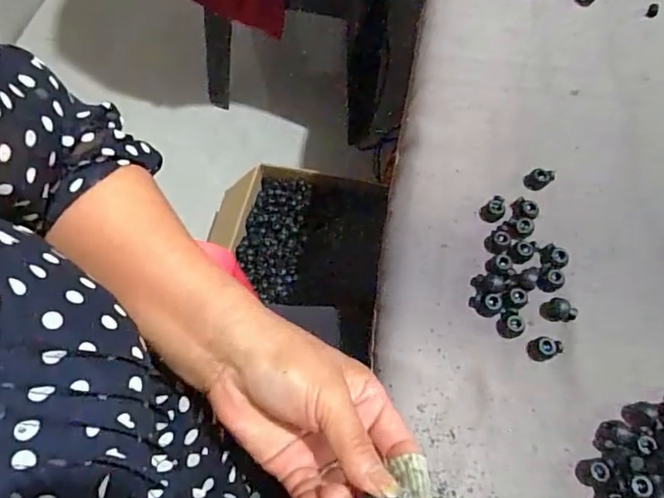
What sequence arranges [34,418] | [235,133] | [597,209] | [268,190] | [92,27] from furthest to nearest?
1. [92,27]
2. [235,133]
3. [268,190]
4. [597,209]
5. [34,418]

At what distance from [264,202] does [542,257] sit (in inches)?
21.14

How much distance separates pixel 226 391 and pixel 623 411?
26.1cm

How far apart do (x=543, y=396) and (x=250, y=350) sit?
20.7 cm

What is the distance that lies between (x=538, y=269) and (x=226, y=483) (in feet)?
0.848

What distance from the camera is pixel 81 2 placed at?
4.353ft

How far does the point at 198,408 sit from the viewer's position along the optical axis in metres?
0.327

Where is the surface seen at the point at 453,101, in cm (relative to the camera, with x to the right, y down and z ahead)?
(10.6, -12.9, 46.5)

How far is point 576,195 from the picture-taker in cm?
42.5

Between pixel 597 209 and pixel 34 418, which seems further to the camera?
pixel 597 209

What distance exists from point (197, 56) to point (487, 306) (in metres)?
1.204

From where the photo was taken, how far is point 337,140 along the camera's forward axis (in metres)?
1.134

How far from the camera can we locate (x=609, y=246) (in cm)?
40.5

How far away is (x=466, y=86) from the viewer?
0.474 m

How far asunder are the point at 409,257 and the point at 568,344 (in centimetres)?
12.7

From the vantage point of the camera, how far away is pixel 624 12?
51.5 centimetres

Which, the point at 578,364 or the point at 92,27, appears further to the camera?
the point at 92,27

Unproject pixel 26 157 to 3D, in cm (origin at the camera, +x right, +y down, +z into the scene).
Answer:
(-14.8, -4.4, 25.7)

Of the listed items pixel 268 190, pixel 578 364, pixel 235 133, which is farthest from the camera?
pixel 235 133

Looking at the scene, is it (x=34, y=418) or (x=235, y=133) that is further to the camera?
(x=235, y=133)

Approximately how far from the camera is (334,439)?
0.862ft

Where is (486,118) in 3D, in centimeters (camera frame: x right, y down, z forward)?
(13.3, -11.2, 45.6)

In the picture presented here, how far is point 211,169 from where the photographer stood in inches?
42.97
